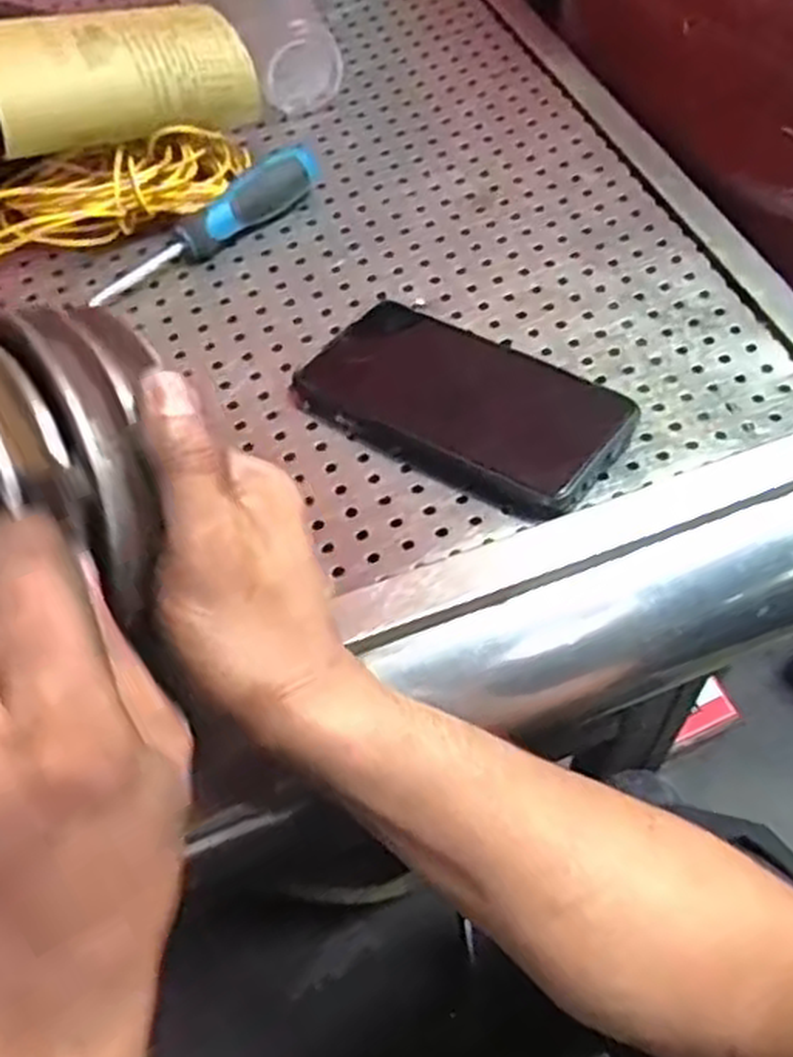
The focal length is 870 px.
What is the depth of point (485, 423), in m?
0.427
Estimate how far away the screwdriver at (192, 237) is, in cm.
50.4
